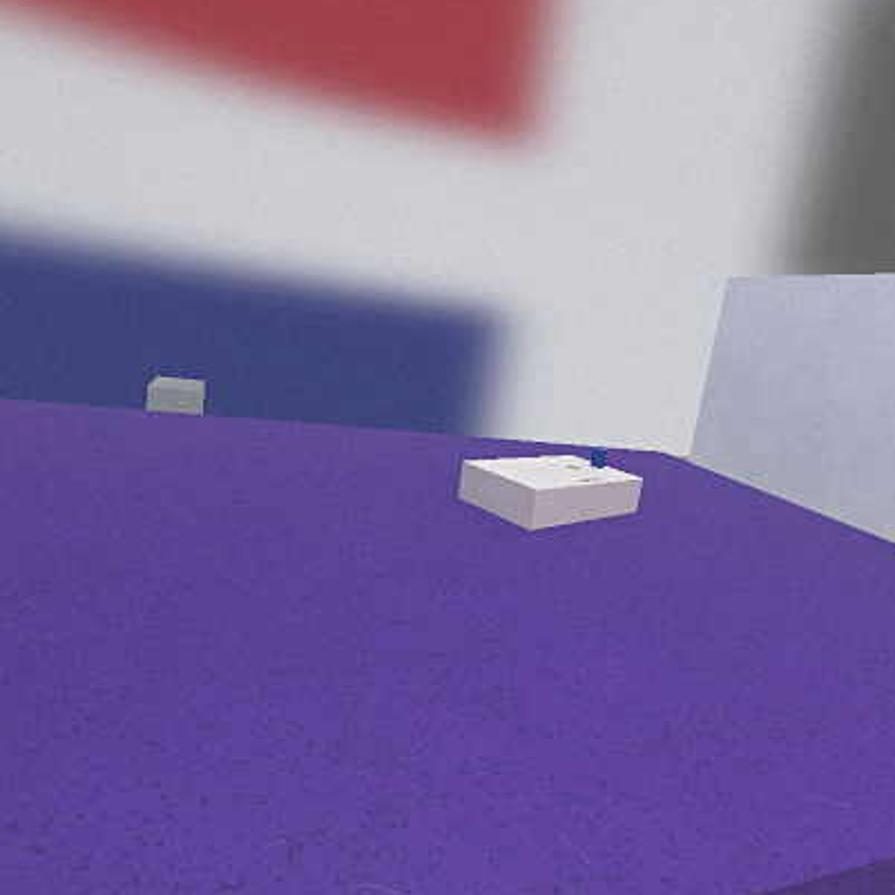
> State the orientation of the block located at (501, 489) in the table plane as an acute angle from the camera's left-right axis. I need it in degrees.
39°
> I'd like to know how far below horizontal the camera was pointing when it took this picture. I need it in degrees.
11°
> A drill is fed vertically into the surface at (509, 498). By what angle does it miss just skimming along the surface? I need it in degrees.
0°
